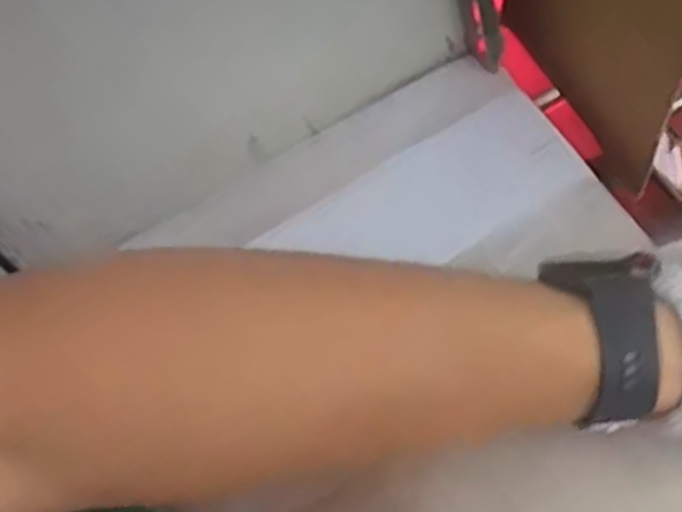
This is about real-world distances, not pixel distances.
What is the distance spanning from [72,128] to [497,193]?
18.3 centimetres

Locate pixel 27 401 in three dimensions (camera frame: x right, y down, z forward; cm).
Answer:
(-9.0, 4.6, 30.6)

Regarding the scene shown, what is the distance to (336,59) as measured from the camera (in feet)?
1.55

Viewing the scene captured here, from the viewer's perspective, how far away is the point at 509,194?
443 mm

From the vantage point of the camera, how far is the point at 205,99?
46.2cm

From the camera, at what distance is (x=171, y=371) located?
308 millimetres

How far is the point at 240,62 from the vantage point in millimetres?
460

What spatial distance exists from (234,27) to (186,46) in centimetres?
2.4

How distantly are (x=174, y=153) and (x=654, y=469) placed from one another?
0.861 feet

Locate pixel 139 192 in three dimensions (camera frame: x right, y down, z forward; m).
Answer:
(-0.086, -0.027, 0.468)

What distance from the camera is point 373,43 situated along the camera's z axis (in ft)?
1.55

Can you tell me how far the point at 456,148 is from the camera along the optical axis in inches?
18.24

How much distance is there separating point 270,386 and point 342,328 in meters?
0.03

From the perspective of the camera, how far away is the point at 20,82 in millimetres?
404

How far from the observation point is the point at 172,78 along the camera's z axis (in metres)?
0.45

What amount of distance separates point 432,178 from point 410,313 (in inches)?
6.00

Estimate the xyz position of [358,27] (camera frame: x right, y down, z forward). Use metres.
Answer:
(0.013, -0.106, 0.466)
